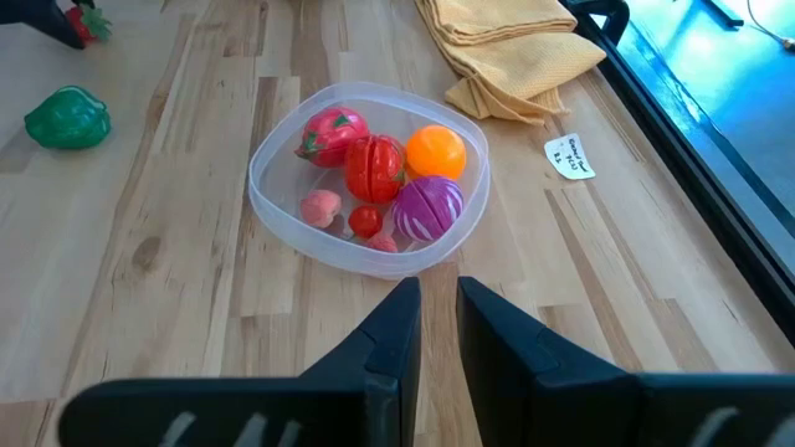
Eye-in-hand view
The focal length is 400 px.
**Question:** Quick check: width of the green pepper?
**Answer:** Best guess: 59 millimetres.

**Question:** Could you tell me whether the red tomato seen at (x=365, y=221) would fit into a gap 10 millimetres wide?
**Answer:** No

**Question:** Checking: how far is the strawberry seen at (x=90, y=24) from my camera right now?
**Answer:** The depth is 444 millimetres.

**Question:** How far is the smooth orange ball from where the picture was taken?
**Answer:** It's roughly 332 millimetres from the lens.

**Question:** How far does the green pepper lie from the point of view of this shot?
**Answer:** Maybe 337 millimetres.

